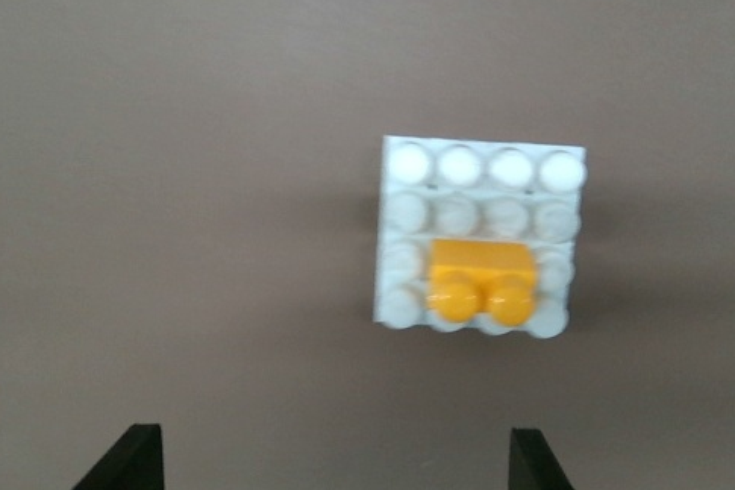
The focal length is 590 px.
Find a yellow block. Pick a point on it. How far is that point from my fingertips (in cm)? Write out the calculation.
Where the fingertips would meet: pixel (339, 439), depth ~ 16.4 cm
Yellow block: pixel (481, 278), depth ~ 35.2 cm
Forward = object depth - fingertip depth = 35.2 - 16.4 = 18.8 cm
Right of the fingertips ~ 7.3 cm
Down from the fingertips ~ -2.6 cm
Total distance = sqrt(forward**2 + right**2 + down**2) = sqrt(18.8**2 + 7.3**2 + (-2.6)**2) = 20.3 cm
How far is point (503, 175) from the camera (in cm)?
36.9
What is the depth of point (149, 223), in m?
0.405
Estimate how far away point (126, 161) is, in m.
0.396
